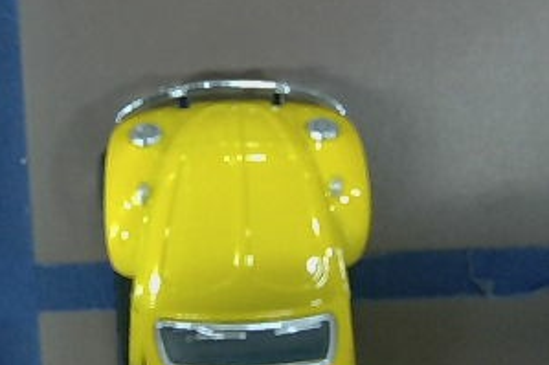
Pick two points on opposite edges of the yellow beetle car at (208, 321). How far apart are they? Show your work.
Physical size ≈ 3.7 cm
Edge pixels: (129, 321), (349, 321)
Apparent size = 349 − 129 = 220 px
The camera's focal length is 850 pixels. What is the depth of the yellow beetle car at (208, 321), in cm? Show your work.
Depth = focal length × physical size ÷ apparent size = 850 × 3.7 ÷ 220 = 14.3 cm
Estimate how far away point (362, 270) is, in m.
0.175
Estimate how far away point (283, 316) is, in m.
0.140
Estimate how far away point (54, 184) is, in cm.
17.2
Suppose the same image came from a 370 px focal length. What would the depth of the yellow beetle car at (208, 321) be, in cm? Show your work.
Depth = focal length × physical size ÷ apparent size = 370 × 3.7 ÷ 220 = 6.2 cm
